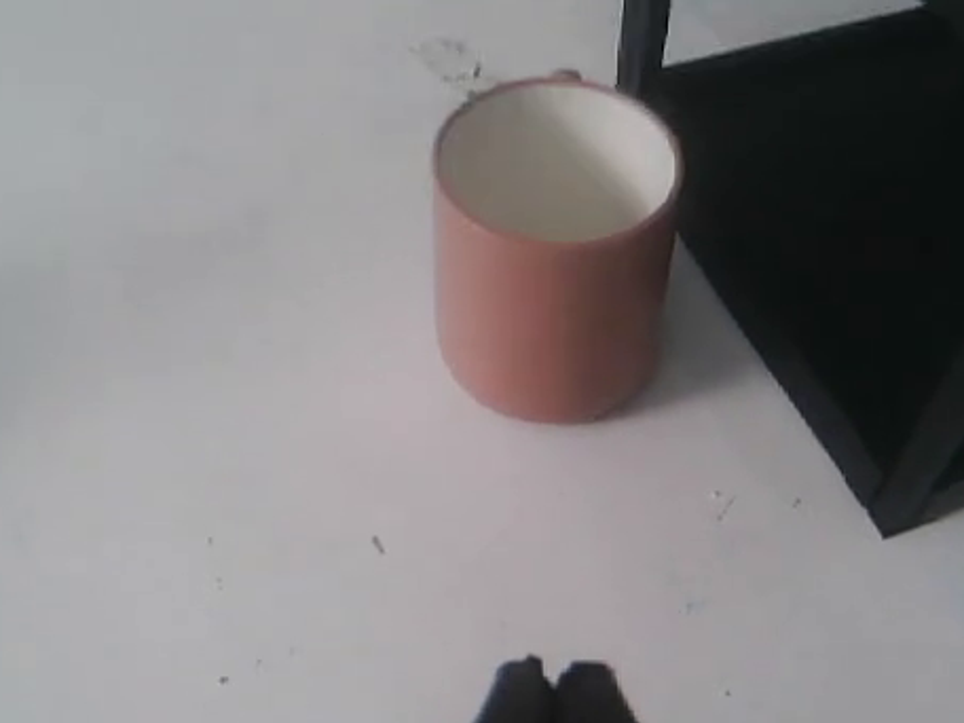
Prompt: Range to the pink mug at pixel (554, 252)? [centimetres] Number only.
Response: 31.1

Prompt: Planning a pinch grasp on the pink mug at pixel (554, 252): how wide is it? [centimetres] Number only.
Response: 7.8

